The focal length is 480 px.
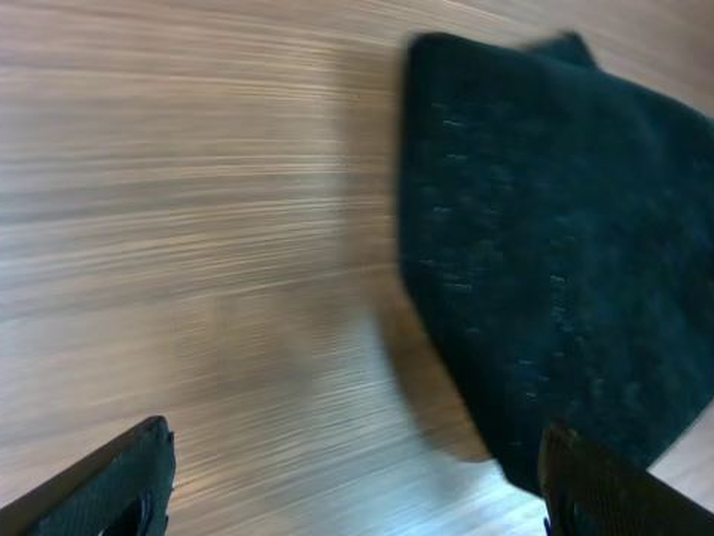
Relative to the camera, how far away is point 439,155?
0.28m

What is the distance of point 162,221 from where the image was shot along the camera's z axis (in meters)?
0.23

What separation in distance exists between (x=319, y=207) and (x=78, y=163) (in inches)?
4.76

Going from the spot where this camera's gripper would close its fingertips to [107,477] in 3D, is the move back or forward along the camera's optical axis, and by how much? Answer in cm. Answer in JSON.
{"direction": "back", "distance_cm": 2.4}

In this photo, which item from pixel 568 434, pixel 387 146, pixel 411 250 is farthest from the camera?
pixel 387 146

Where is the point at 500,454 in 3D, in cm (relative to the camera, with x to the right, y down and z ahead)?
(8.8, 11.5, 29.4)

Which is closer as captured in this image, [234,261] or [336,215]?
[234,261]

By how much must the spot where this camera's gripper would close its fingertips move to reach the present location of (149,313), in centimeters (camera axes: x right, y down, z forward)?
(-9.9, -1.2, 13.5)

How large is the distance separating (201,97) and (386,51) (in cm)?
12.4

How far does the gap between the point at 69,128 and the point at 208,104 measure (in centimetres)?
6.6

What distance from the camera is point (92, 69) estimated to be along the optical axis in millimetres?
221

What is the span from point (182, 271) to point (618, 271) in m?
0.28

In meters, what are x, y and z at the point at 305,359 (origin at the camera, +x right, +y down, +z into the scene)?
(-0.029, 0.051, 0.271)

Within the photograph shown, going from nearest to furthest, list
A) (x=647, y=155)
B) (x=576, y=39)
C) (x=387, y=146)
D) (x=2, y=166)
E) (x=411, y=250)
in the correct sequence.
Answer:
(x=2, y=166) < (x=411, y=250) < (x=387, y=146) < (x=647, y=155) < (x=576, y=39)

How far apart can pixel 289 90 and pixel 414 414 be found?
0.690 ft

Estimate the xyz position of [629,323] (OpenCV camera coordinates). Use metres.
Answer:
(0.187, 0.038, 0.326)

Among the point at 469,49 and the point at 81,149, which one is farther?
the point at 469,49

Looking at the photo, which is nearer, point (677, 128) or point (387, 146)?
point (387, 146)

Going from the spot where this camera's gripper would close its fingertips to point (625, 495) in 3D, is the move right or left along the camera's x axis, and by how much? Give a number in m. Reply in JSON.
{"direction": "right", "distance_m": 0.037}

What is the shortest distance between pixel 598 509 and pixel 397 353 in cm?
23.0

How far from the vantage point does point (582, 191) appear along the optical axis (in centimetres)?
32.0

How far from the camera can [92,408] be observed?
217mm

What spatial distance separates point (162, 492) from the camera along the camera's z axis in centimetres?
9.2

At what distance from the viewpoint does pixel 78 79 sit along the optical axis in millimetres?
219

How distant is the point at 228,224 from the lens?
0.25 meters

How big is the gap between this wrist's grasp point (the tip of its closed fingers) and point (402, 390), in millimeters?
214

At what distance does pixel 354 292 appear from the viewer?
28.8cm
